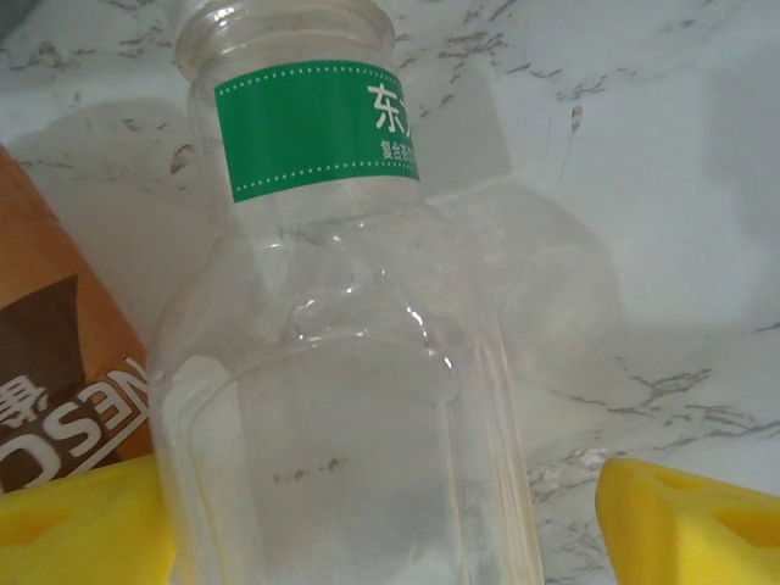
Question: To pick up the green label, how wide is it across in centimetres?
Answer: 1.9 cm

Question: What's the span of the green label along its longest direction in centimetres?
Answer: 3.1 cm

